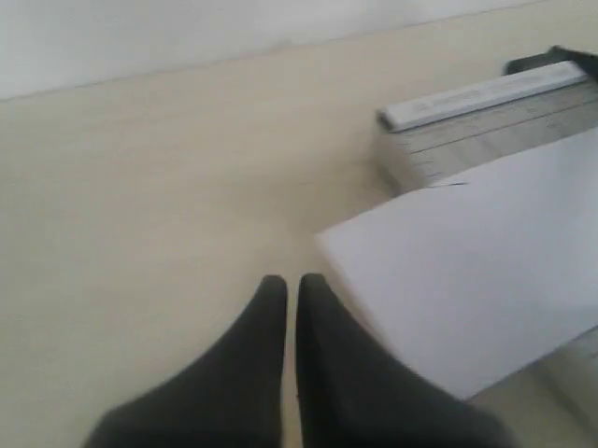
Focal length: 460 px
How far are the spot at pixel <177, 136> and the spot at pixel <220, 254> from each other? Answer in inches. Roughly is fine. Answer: 5
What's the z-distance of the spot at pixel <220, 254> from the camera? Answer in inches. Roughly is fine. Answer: 11
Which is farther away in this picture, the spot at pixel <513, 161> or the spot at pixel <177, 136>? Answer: spot at pixel <177, 136>
